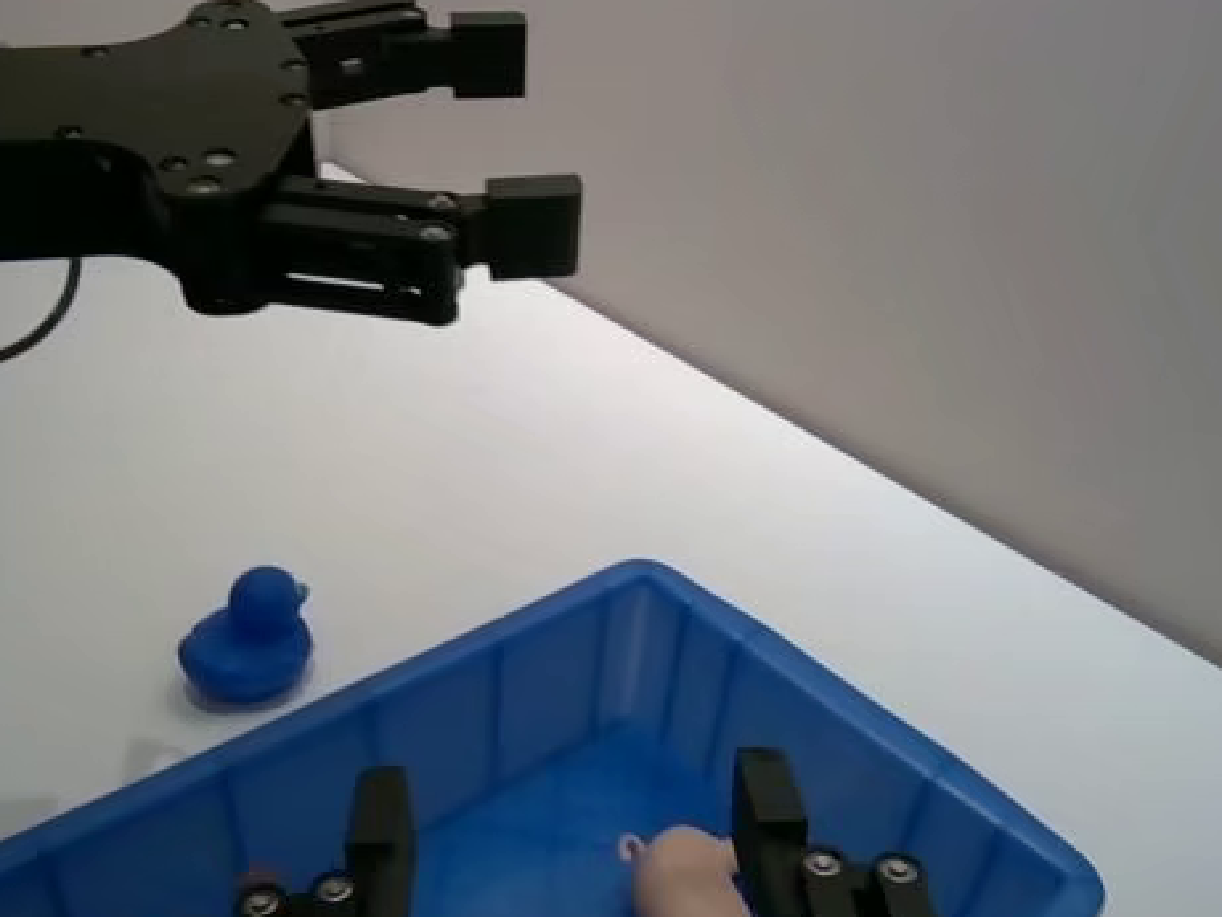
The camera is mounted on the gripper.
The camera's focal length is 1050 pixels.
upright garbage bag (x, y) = not in view
